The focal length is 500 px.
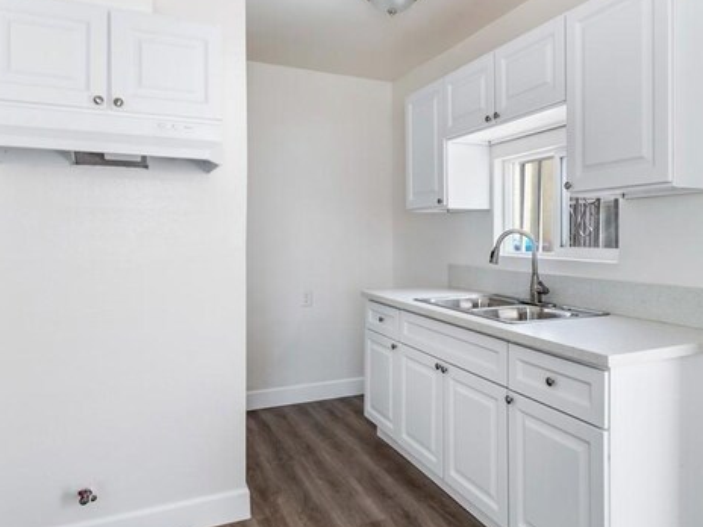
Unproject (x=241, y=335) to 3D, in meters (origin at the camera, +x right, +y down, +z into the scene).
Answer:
(-0.48, 0.31, 2.20)

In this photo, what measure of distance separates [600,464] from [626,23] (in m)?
1.44

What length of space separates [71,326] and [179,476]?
2.46 feet

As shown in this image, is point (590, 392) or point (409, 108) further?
point (409, 108)

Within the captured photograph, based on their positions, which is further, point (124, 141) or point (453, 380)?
point (453, 380)

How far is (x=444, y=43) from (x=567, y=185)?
5.31ft

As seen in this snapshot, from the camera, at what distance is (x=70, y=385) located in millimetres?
1932

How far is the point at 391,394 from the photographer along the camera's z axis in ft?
8.94

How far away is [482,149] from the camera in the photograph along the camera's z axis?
9.37 ft

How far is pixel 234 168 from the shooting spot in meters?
2.16

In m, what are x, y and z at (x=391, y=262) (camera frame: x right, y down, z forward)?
(0.32, -0.01, 3.96)

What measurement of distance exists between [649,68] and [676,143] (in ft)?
0.87

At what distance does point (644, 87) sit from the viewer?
5.39ft

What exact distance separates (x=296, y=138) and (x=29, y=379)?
2.33 meters

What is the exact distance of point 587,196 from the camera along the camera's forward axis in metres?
1.93

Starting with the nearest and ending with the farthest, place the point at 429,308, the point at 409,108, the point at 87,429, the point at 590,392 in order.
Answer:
the point at 590,392
the point at 87,429
the point at 429,308
the point at 409,108

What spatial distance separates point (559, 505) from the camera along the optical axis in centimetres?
162

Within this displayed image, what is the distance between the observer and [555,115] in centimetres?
220

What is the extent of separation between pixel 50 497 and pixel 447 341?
1.68 m

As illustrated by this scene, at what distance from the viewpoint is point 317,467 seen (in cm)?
266

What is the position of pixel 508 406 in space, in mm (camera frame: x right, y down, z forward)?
(578, 527, 1851)

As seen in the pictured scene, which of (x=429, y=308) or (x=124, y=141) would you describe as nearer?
(x=124, y=141)

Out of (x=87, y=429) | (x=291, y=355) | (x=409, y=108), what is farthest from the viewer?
(x=291, y=355)
